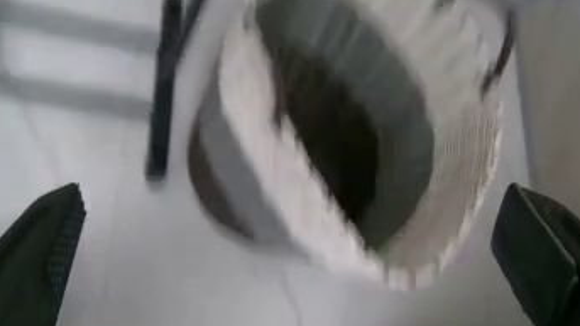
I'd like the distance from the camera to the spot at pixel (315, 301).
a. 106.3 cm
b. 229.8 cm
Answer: a
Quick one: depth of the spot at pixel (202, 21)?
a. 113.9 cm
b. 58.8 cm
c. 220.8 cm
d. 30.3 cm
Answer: a
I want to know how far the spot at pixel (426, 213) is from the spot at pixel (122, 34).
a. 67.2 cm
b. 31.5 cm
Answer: a
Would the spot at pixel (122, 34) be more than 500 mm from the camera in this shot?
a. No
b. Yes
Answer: b
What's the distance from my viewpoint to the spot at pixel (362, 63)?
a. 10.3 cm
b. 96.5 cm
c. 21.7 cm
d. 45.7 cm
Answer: b
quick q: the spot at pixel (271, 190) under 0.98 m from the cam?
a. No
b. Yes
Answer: b
